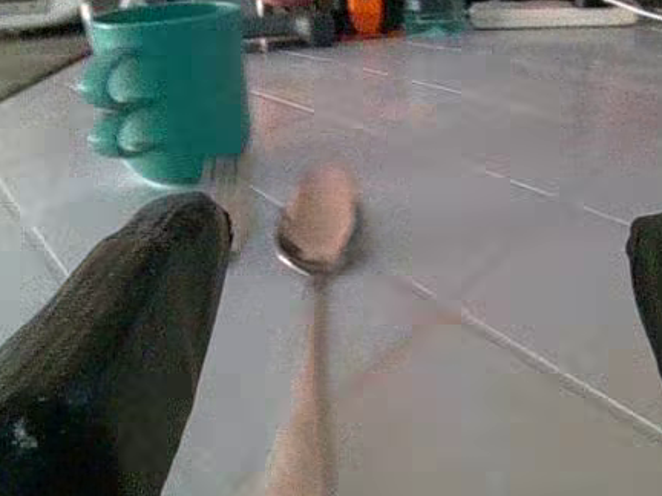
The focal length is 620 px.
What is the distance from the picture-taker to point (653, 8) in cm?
65.9

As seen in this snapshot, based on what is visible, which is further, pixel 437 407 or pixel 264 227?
pixel 264 227

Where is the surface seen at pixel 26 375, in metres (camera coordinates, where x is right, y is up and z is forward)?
(-0.029, -0.012, 0.062)

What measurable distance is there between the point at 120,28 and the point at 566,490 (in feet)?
0.88

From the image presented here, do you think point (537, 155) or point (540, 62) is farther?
point (540, 62)

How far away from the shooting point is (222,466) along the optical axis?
0.18m

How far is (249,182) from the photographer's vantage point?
34.3 centimetres

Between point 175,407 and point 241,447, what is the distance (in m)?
0.11

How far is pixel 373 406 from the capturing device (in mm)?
191

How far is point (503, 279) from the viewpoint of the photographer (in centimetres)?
24.4

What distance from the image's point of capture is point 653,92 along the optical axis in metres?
0.44

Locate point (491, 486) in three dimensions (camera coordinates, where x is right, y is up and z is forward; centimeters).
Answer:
(4.1, -6.1, 16.3)

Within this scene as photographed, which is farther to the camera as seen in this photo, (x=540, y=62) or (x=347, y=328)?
(x=540, y=62)

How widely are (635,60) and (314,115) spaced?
0.30 metres

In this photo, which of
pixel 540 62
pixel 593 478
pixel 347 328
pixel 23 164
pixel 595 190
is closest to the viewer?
pixel 593 478

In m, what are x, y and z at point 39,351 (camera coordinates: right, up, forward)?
(-0.029, -0.010, 0.065)

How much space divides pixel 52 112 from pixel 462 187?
358mm

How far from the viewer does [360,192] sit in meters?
0.32

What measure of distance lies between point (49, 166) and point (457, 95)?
289mm

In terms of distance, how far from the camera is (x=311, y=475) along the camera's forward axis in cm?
17.0

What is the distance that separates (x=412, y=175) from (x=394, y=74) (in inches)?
8.93

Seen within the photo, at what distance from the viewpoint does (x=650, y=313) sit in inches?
3.72

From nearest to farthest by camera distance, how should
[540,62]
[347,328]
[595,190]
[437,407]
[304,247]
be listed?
[437,407] < [347,328] < [304,247] < [595,190] < [540,62]
